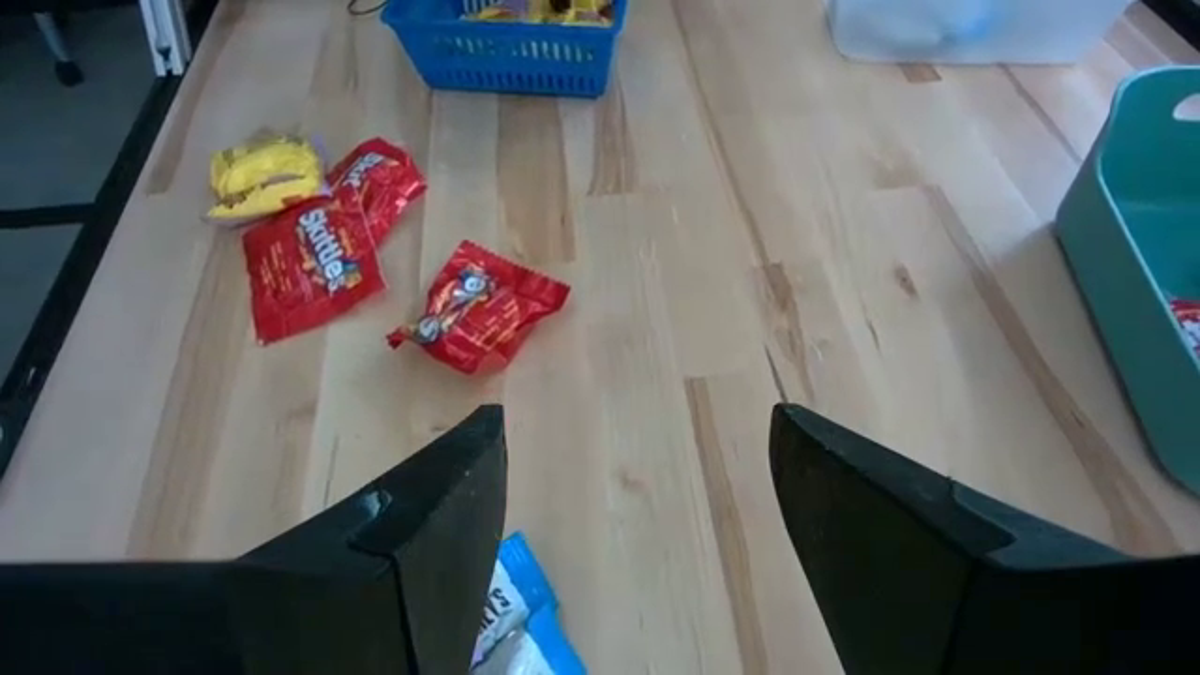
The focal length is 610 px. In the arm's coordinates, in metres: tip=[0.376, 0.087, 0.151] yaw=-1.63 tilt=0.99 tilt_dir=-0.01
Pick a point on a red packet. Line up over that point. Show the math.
Red packet: pixel (310, 269)
Spot straight below the gripper: (656, 617)
Gap right in the picture ≈ -0.178 m
Gap up in the picture ≈ 0.173 m
Picture right, in the arm's axes = (cos(yaw), sin(yaw)) = (cos(-1.63), sin(-1.63)) = (-0.059, -0.998)
Picture up, in the arm's axes = (-sin(yaw), cos(yaw)) = (0.998, -0.059)
Move = gap right * picture right + gap up * picture up = -0.178 * (-0.059, -0.998) + 0.173 * (0.998, -0.059) = (0.183, 0.167) m
New position = tip + move = (0.376, 0.087) + (0.183, 0.167) = (0.559, 0.254) m
Length of the move = sqrt(0.183^2 + 0.167^2) = 0.248 m
Lined up already (within 0.02 m)? 0.248 >= 0.02, so no
